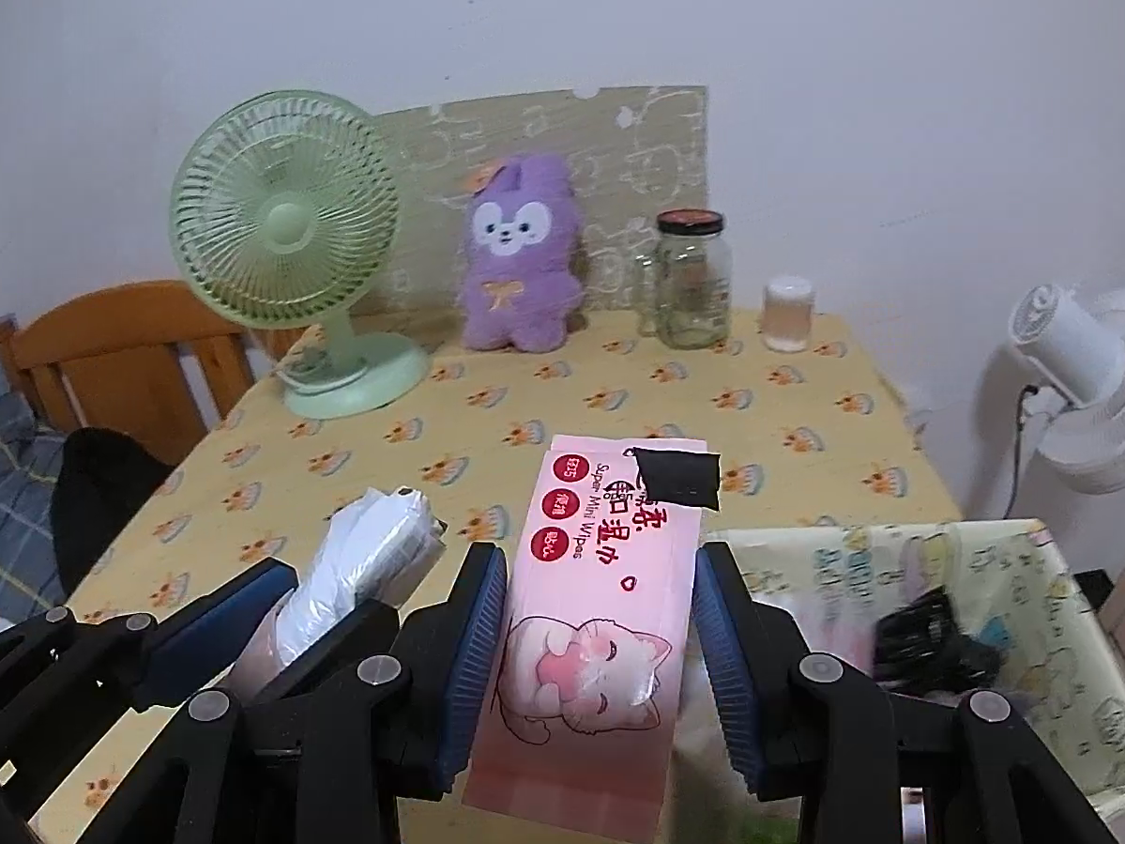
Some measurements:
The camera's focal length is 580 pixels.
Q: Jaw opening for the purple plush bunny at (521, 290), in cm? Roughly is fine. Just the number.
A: 12
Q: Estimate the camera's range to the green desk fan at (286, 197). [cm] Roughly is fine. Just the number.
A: 40
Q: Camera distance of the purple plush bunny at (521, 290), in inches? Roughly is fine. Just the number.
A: 24
